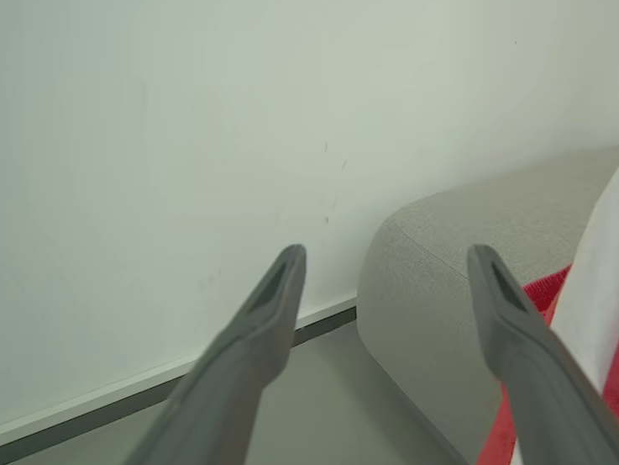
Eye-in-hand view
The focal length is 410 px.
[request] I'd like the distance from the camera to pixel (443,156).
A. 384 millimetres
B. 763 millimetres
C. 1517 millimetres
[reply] B
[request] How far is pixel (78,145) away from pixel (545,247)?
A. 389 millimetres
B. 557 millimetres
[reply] B
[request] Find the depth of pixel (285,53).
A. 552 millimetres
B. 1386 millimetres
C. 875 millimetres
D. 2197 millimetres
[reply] A
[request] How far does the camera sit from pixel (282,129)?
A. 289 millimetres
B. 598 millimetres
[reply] B
